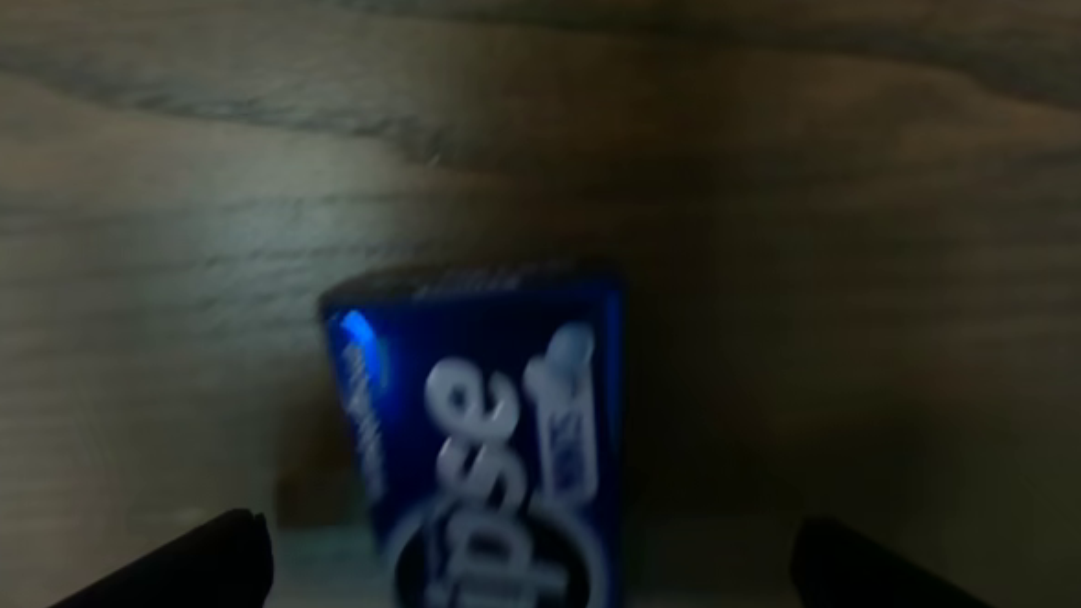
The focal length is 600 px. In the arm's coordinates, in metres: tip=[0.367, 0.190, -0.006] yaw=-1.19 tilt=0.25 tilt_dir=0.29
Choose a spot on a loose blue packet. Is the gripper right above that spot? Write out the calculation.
Loose blue packet: pixel (487, 454)
Spot straight below the gripper: (540, 517)
Offset right in the picture ≈ -0.007 m
Offset up in the picture ≈ 0.020 m
Picture right, in the arm's axes = (cos(yaw), sin(yaw)) = (cos(-1.19), sin(-1.19)) = (0.372, -0.928)
Picture up, in the arm's axes = (-sin(yaw), cos(yaw)) = (0.928, 0.372)
Move = offset right · picture right + offset up · picture up = -0.007 · (0.372, -0.928) + 0.020 · (0.928, 0.372) = (0.016, 0.014) m
Target = tip + move = (0.367, 0.190) + (0.016, 0.014) = (0.383, 0.204) m
Distance to move = √(0.016² + 0.014²) = 0.021 m
Lined up (within 0.02 m)? 0.021 ≥ 0.02, so no
